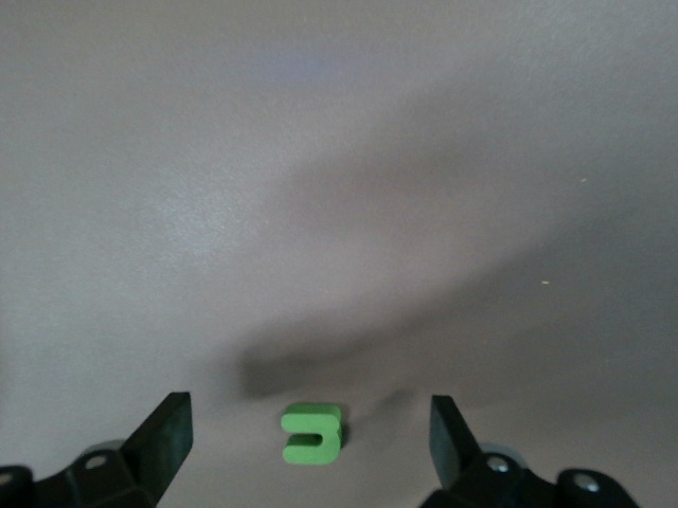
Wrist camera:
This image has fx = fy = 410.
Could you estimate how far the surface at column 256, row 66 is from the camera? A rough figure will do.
15 centimetres
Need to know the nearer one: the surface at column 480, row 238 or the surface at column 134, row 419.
The surface at column 480, row 238
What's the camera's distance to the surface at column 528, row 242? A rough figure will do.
15 centimetres
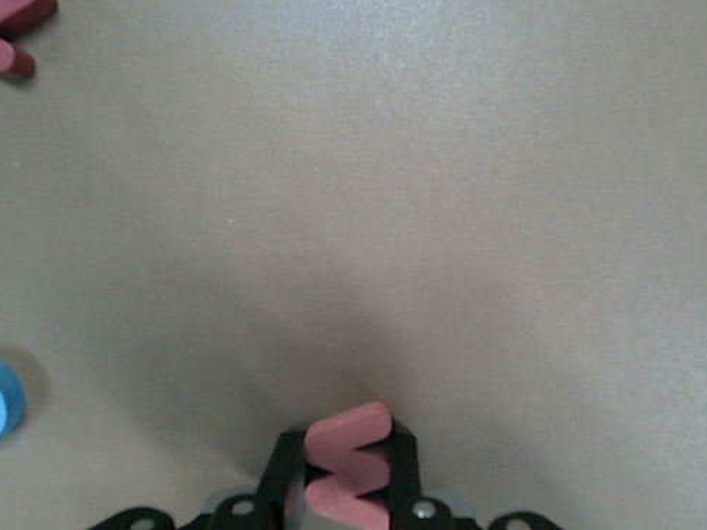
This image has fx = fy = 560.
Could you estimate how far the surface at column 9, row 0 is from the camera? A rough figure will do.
14 centimetres
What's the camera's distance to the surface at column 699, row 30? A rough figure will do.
14 centimetres
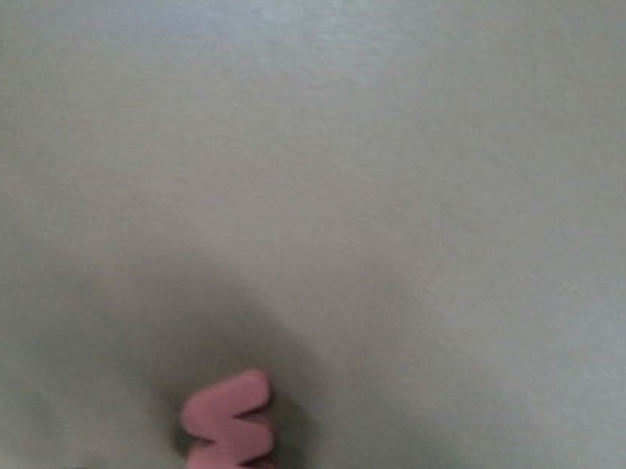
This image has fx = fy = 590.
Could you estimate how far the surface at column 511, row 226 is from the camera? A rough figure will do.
16 centimetres
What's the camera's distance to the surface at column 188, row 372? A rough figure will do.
16 centimetres
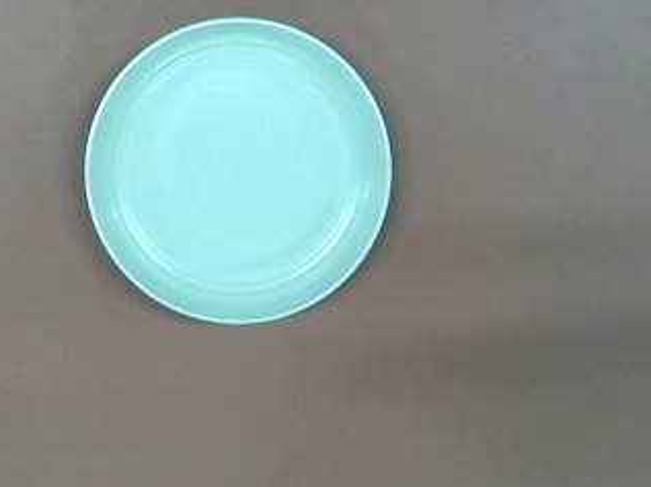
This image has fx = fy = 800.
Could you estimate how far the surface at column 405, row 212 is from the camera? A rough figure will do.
56 centimetres
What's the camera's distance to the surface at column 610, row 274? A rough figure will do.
58 centimetres
